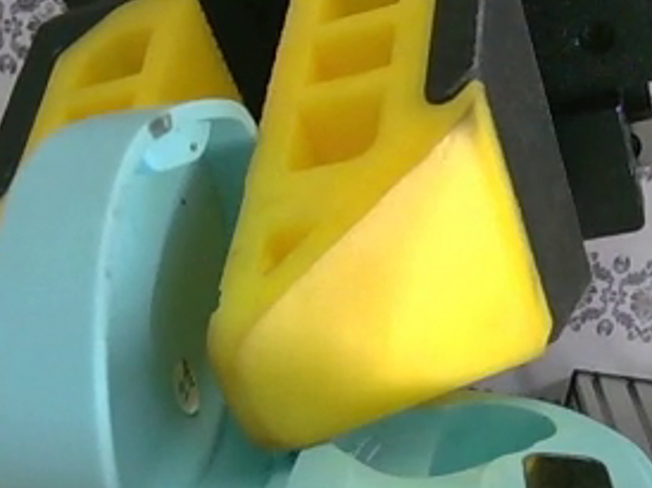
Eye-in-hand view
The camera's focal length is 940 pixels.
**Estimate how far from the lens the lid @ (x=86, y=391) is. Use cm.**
6.2cm.

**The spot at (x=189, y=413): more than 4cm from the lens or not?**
Yes.

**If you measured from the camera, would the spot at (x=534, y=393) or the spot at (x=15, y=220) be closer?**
The spot at (x=15, y=220).

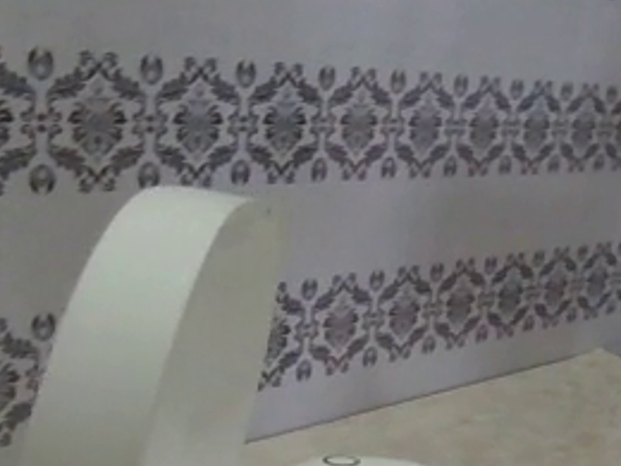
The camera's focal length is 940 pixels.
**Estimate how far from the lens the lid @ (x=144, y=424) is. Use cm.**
6.1cm.

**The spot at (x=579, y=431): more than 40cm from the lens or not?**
Yes.

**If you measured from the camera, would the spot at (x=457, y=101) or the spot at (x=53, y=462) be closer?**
The spot at (x=53, y=462).

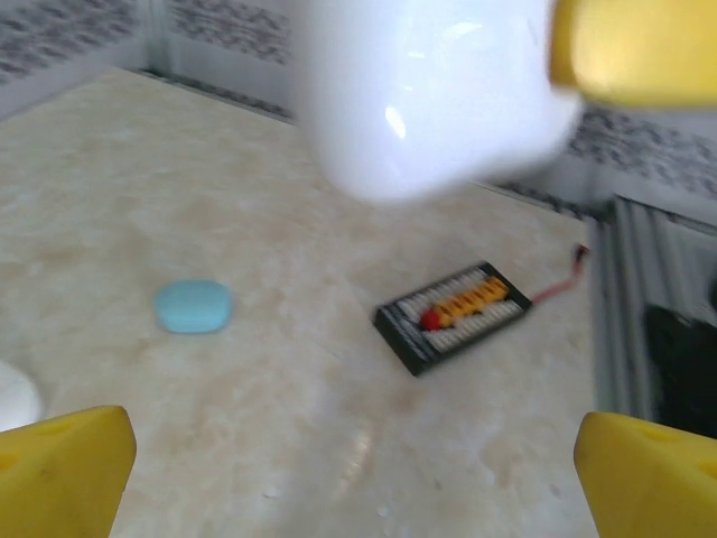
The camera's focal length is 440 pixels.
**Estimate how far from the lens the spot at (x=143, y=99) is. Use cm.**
60.4cm.

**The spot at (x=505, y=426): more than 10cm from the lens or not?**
Yes.

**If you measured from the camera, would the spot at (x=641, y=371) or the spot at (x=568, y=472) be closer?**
The spot at (x=568, y=472).

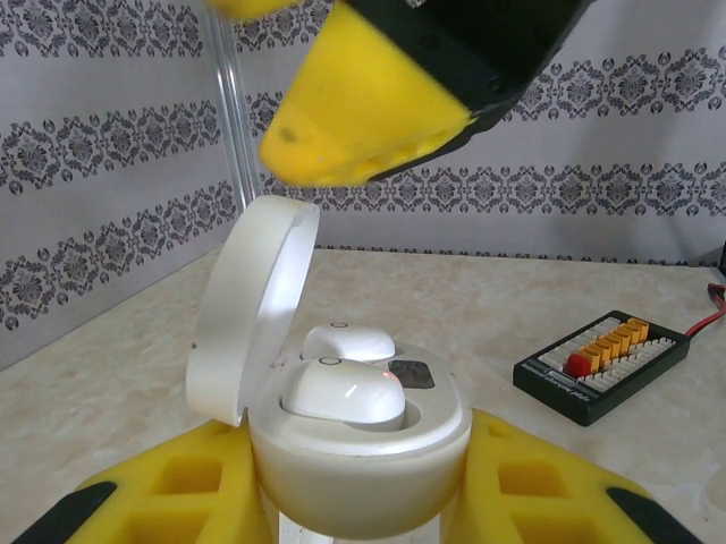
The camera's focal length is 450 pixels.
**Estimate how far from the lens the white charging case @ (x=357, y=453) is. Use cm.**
6.3cm.

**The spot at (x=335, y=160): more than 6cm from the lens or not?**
Yes.

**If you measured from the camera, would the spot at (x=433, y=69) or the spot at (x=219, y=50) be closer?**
The spot at (x=433, y=69).

